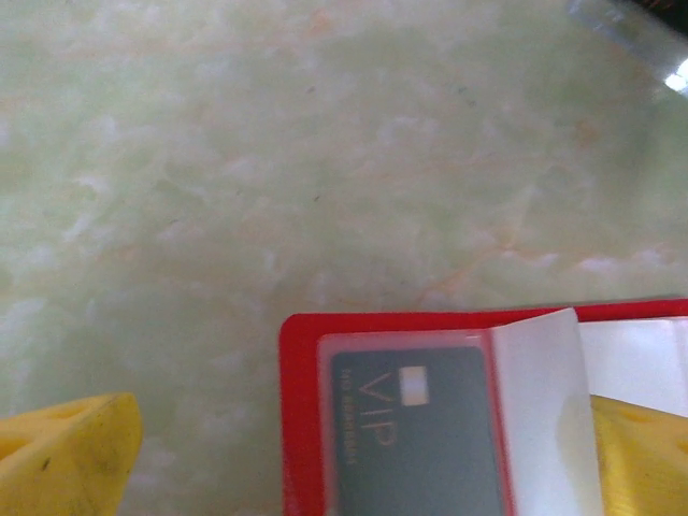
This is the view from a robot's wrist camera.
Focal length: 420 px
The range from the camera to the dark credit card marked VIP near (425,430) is 12.2 centimetres.
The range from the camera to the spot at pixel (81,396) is 13.0 centimetres.
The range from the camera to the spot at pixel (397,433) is 11.9 centimetres.
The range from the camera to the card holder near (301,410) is 12.3 centimetres.
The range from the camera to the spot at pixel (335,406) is 12.0 centimetres.
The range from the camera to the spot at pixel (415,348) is 13.2 centimetres.
